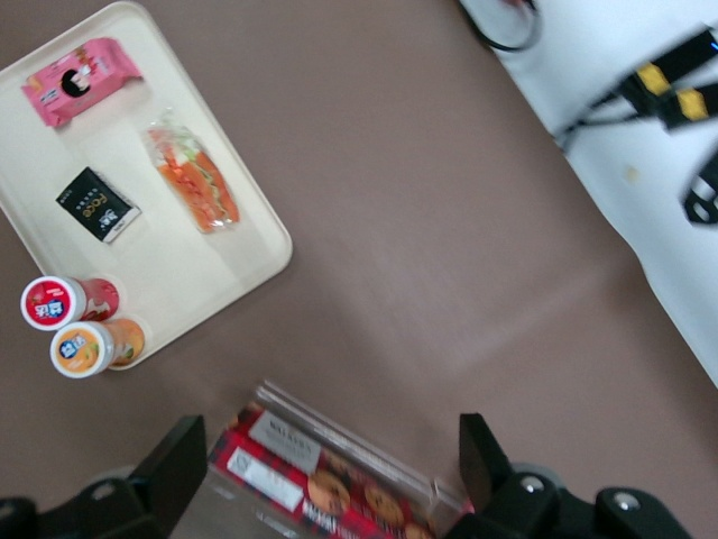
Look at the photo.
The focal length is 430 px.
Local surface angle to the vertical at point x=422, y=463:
90°
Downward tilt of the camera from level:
88°
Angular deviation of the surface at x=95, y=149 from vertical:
89°
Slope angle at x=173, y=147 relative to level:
11°
